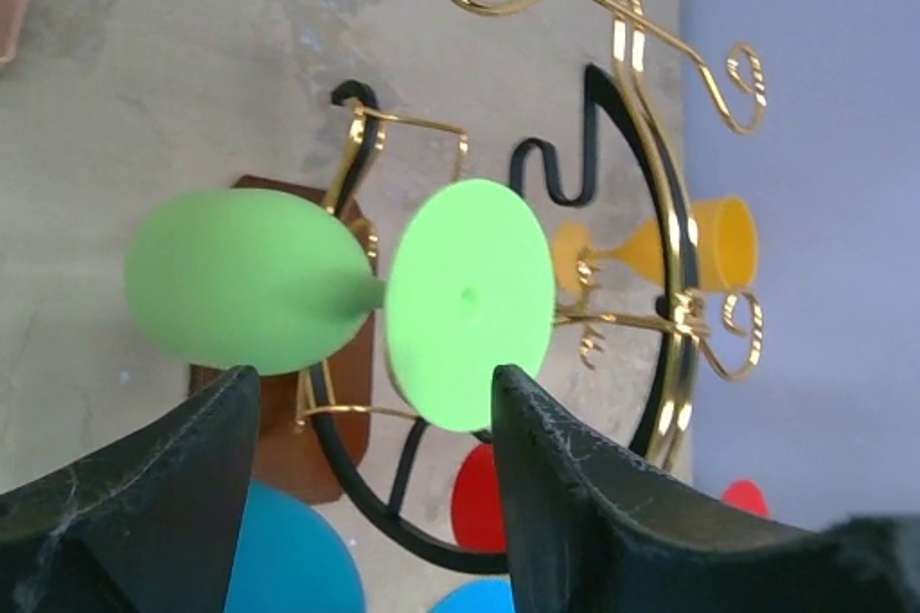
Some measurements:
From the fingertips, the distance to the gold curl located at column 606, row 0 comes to 7.9 in.
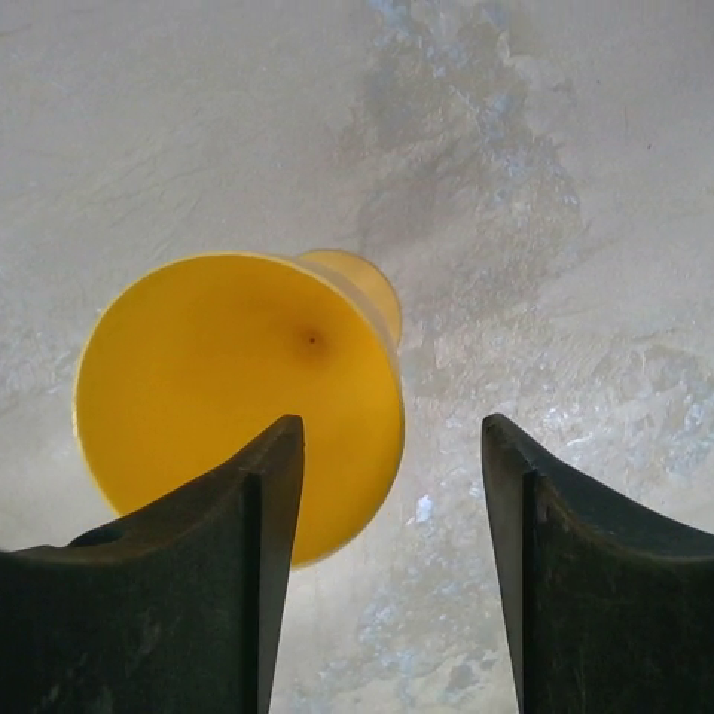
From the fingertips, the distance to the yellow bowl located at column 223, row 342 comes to 2.9 in.
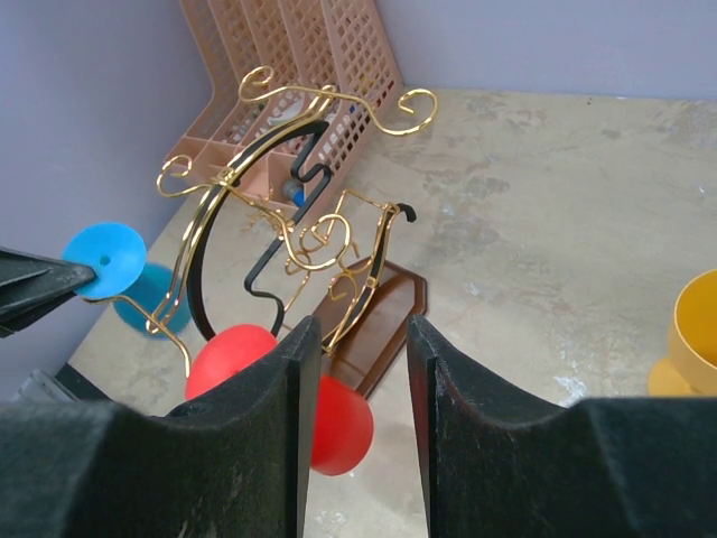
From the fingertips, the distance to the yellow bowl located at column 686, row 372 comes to 11.4 in.
